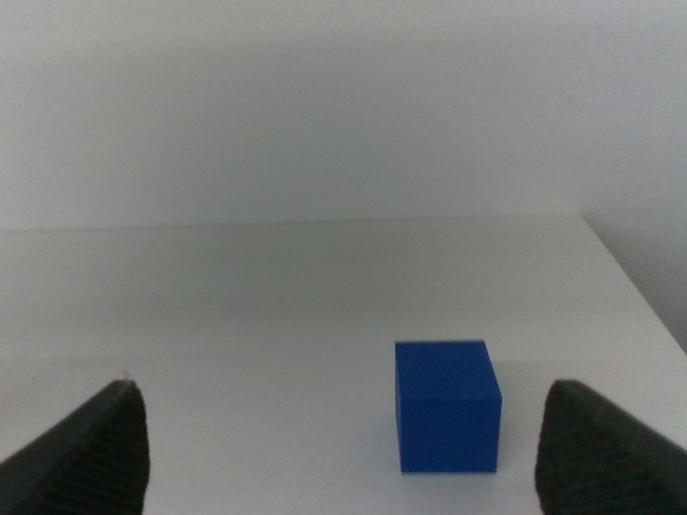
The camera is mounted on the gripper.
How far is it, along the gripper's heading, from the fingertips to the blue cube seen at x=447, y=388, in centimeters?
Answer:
around 18 centimeters
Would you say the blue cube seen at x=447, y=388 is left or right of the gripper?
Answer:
right
